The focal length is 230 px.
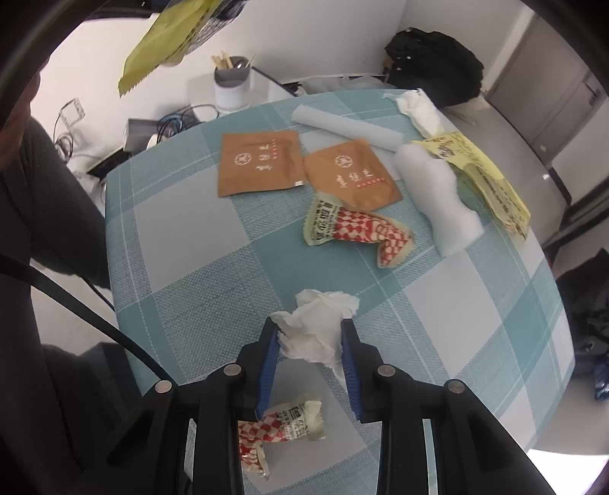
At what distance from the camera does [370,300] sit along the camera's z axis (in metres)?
0.14

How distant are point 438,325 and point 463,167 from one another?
0.12 metres

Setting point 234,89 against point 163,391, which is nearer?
point 163,391

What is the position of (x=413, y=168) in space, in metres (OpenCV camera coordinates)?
(0.075, -0.070, 0.149)

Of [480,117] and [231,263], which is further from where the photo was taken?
[480,117]

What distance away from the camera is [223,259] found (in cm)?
13.8

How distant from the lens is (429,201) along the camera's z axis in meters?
0.14

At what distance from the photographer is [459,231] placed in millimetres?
128

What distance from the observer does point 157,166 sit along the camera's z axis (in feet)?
0.51

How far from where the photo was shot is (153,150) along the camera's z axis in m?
0.16

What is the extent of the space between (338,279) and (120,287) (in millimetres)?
149

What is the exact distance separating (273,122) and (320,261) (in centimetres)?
13.5

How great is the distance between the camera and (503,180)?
17.1cm

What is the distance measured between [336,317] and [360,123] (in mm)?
161

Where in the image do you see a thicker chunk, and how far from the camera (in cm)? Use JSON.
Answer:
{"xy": [438, 198], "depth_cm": 13.7}

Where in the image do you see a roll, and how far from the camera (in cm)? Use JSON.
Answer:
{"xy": [346, 128], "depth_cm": 17.4}

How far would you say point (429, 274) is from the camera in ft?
0.48

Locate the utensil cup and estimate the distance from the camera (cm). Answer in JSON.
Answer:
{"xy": [232, 88], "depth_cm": 50.8}

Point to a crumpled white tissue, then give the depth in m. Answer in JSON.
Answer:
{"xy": [318, 328], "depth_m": 0.114}

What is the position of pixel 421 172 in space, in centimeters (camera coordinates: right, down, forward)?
(7.8, -6.5, 14.4)

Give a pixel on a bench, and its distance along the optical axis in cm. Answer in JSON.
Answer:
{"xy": [198, 244], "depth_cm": 13.9}

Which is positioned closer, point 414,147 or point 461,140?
point 414,147
